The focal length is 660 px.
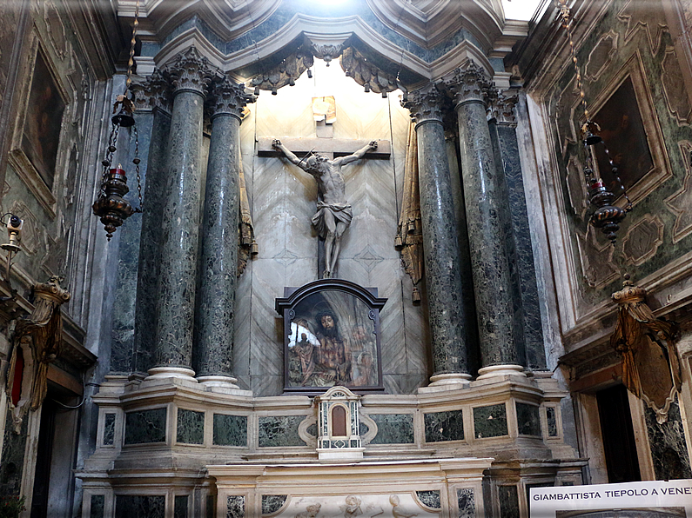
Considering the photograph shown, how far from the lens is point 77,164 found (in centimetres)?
826

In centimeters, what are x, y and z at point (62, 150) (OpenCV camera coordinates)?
(-329, -125, 763)

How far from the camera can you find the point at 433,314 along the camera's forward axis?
8.49 metres

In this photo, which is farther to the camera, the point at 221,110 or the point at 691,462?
the point at 221,110

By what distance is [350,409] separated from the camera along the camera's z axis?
7446 mm

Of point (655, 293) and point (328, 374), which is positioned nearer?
point (655, 293)

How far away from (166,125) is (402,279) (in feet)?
12.9

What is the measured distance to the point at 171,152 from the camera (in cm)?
839

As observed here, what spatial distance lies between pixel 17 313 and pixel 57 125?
2.65m

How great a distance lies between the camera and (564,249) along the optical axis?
884 cm

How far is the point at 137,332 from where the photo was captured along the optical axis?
799cm

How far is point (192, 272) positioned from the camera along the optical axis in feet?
26.2

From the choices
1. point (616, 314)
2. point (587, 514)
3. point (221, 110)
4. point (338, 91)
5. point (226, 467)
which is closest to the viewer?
point (587, 514)

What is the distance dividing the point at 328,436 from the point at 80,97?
525 centimetres

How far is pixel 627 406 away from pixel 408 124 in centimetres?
526

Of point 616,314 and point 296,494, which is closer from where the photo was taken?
point 296,494

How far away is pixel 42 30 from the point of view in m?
6.96

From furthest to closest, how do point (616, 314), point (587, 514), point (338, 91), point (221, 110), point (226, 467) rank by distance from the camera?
point (338, 91), point (221, 110), point (616, 314), point (226, 467), point (587, 514)

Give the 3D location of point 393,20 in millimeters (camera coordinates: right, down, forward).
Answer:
(667, -3395, 9405)

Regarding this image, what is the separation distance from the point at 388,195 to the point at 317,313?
253 centimetres

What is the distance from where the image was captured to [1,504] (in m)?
5.78

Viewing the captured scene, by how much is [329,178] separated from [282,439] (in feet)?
12.3

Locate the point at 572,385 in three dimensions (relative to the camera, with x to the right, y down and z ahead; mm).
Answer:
(2839, 1589, 8324)
